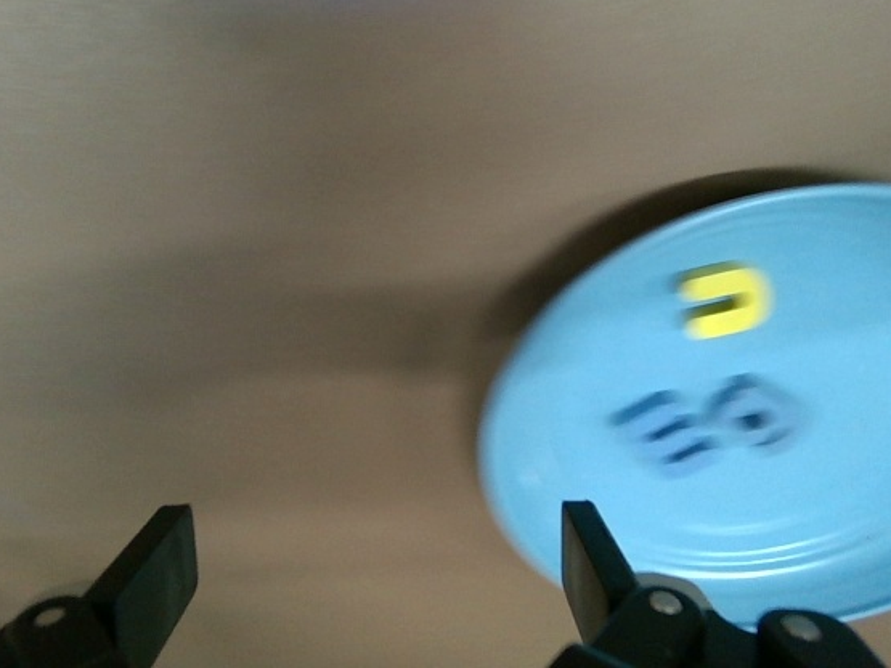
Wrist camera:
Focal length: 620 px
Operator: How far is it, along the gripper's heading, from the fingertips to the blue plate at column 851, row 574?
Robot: 0.076 m
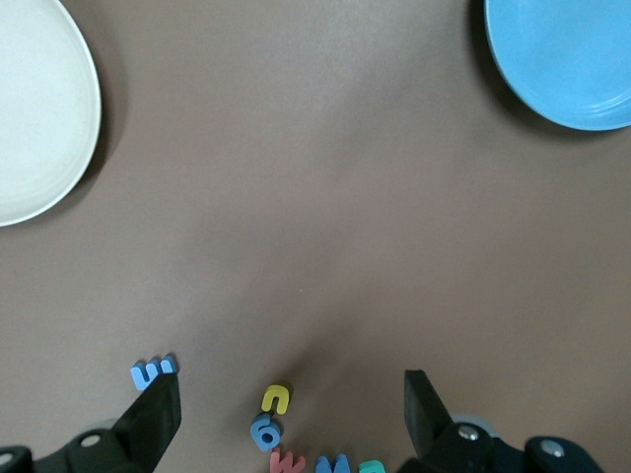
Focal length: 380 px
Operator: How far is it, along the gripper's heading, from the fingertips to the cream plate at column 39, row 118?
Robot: 0.148 m
